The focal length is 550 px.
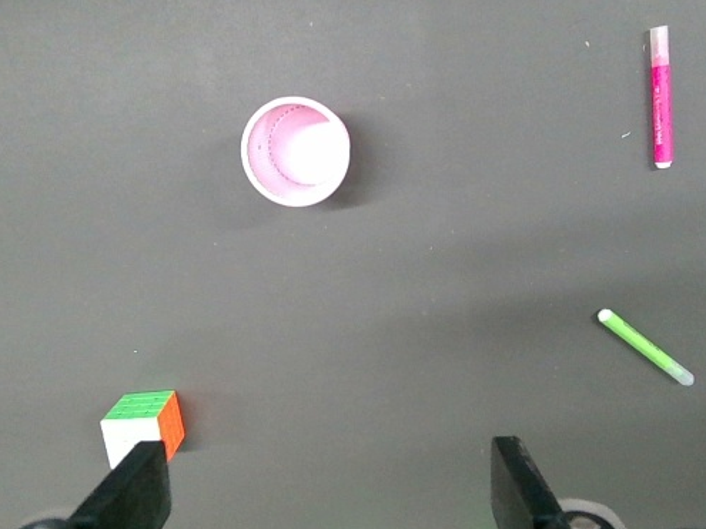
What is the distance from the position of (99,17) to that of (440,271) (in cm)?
41.7

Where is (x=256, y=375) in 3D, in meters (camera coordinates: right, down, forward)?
(-0.108, 0.125, 0.622)

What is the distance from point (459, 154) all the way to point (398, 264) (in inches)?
5.05

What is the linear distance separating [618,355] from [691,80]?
0.290 meters

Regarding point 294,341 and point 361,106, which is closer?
point 361,106

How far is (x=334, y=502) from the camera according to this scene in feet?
2.169

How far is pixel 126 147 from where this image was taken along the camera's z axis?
562 mm

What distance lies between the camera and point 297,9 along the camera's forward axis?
1.709 ft

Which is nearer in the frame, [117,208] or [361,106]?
[361,106]

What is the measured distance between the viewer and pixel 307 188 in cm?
53.6

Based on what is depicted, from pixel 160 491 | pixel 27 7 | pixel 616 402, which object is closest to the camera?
pixel 160 491

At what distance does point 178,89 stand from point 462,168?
0.291m

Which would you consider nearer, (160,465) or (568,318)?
(160,465)

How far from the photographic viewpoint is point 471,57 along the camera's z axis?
0.525 m

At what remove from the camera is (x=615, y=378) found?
60.4 centimetres

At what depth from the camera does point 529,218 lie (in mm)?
563

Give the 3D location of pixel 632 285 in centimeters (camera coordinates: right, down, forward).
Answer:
(29.6, 2.3, 57.6)

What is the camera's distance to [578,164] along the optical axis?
1.793ft

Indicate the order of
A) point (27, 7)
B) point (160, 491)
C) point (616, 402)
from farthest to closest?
point (616, 402)
point (27, 7)
point (160, 491)

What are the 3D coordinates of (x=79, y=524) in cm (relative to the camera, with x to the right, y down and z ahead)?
(-5.7, 5.4, 11.5)

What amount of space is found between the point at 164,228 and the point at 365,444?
0.329 meters

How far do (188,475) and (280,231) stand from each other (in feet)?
1.051

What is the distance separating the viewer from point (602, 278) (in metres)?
0.575
